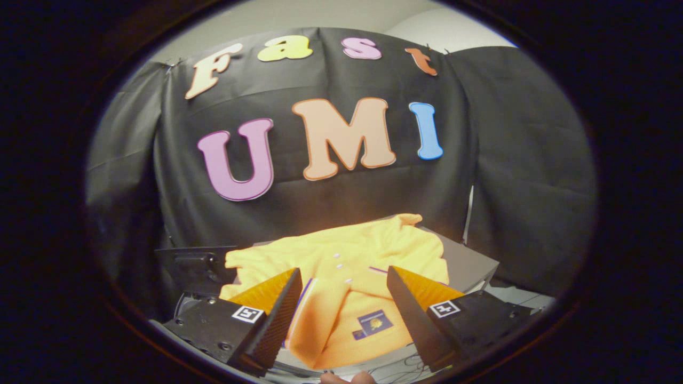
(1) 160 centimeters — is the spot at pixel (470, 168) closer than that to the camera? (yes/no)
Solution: Yes.
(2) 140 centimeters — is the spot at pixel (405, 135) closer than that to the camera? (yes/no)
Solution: Yes.
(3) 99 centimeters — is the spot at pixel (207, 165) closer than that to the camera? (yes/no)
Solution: Yes.
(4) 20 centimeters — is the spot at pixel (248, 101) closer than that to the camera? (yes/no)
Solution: No.
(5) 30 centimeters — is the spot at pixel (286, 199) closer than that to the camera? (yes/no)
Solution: No.
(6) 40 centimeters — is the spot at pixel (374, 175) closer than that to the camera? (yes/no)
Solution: No.
